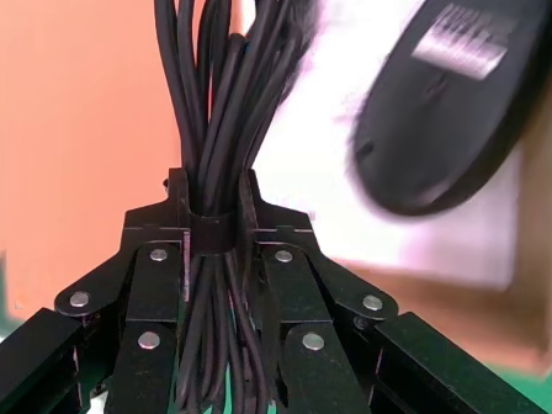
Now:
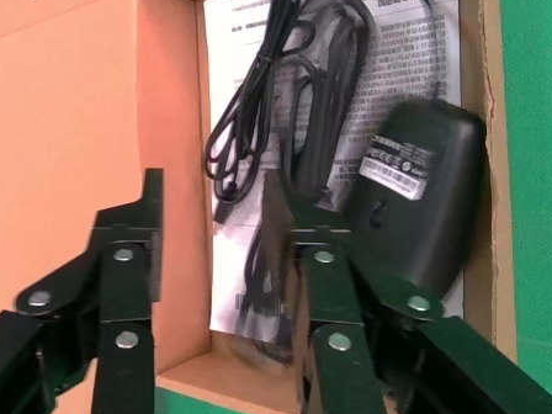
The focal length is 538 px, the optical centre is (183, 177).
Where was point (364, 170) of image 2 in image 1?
[418, 56]
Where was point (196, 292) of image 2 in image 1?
hidden
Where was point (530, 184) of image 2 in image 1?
out of view
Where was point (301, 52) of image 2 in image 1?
out of view
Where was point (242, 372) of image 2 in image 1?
hidden
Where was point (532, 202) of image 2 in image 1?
out of view
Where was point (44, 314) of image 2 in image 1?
on the gripper
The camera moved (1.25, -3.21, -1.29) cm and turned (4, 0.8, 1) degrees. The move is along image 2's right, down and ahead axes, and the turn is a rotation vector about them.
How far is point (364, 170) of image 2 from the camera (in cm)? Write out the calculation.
Match in image 1: (418, 56)
Lens distortion: small
Corrected for the turn = (418, 56) rotated by (-4, -0.8, -1) degrees = (404, 92)
Disparity in y = 92 - 170 = -78 px
Pixels from centre = 92 - 177 = -85 px
Depth = (focal length × move down - pixels from centre × move ahead) / disparity = (538 × (-3.21) - (-85) × (-1.29)) / (-78) = (-1726.98 - 109.65) / (-78) = -1836.63 / (-78) = 23.5 cm
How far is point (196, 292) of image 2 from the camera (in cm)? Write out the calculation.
Match in image 1: hidden, so can't triangulate
Estimated depth ≈ 31.5 cm
